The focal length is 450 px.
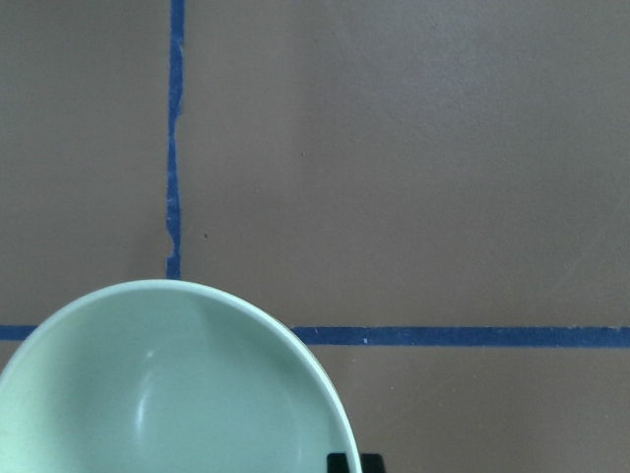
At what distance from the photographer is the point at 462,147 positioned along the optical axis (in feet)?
0.79

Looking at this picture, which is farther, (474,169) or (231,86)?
(231,86)

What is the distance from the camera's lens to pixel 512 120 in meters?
0.24

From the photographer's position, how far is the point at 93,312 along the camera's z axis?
176mm

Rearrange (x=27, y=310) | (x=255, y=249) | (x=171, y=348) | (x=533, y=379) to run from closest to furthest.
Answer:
(x=171, y=348) < (x=533, y=379) < (x=255, y=249) < (x=27, y=310)

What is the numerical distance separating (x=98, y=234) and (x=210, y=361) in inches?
5.62

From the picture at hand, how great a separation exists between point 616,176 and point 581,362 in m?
0.09

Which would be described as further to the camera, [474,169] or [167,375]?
[474,169]

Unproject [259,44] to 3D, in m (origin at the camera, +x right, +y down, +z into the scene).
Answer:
(-0.034, -0.114, 0.272)

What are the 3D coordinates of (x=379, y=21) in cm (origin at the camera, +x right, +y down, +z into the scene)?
(3.6, -12.0, 25.6)

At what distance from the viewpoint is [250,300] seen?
0.26 m

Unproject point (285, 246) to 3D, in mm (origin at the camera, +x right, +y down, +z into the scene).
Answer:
(-17, 7, 258)

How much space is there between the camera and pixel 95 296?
0.576ft

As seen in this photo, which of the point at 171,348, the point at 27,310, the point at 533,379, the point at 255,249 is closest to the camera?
the point at 171,348

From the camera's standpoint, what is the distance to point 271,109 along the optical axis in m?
0.27

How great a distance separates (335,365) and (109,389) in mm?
112

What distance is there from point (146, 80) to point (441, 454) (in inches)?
10.87

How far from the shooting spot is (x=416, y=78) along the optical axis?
24.9 centimetres

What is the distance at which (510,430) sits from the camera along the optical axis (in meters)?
0.22

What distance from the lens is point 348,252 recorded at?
25.0cm

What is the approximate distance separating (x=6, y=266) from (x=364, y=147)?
24.7 cm

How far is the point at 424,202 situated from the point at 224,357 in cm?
12.9

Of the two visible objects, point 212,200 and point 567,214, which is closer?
point 567,214
